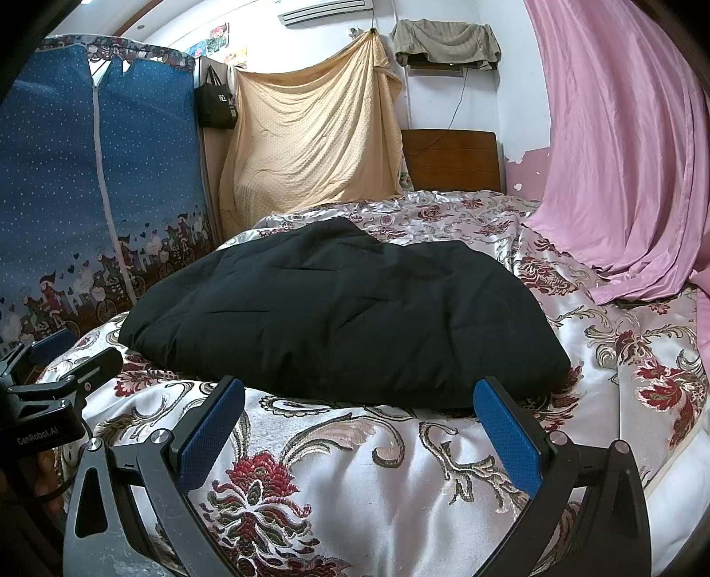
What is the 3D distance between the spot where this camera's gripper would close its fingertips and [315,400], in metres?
0.118

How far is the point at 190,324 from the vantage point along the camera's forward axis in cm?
25.7

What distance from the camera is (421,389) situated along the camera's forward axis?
20.6 cm

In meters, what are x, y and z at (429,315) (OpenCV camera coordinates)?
(0.065, 0.014, 0.237)

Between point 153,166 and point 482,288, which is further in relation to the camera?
point 153,166

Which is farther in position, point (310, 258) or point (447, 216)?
point (447, 216)

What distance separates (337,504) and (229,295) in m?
0.228

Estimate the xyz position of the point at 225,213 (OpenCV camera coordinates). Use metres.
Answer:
(-0.837, -0.555, 1.543)

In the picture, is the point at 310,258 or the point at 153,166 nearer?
the point at 310,258

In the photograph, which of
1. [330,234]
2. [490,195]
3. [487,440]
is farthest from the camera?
[490,195]

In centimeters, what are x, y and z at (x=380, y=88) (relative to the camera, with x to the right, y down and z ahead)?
(17.7, -152.0, 152.2)

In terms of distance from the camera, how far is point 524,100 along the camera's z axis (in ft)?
3.622

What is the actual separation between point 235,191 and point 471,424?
1711mm

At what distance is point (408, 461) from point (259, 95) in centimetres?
221.0

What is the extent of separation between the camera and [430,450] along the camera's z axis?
13.7 centimetres

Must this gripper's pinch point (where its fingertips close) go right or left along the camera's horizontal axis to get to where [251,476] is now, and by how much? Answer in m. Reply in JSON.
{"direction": "left", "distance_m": 0.060}

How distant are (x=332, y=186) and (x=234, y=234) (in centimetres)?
68.8

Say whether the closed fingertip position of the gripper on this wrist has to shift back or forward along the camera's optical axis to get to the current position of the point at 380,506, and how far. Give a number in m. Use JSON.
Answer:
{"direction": "back", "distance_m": 0.021}

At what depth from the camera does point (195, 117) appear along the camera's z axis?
1.105 m

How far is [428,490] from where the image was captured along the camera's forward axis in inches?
4.48

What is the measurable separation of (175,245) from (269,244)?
1.047 metres

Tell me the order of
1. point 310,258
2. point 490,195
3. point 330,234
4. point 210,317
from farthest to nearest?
point 490,195, point 330,234, point 310,258, point 210,317

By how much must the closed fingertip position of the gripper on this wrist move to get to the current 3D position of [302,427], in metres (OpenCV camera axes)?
(-0.034, 0.042, 0.025)

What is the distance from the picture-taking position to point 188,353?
0.805ft

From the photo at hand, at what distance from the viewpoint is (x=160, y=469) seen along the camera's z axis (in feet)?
0.153

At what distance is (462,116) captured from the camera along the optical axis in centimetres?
159.7

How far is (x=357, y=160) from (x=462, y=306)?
1.509 metres
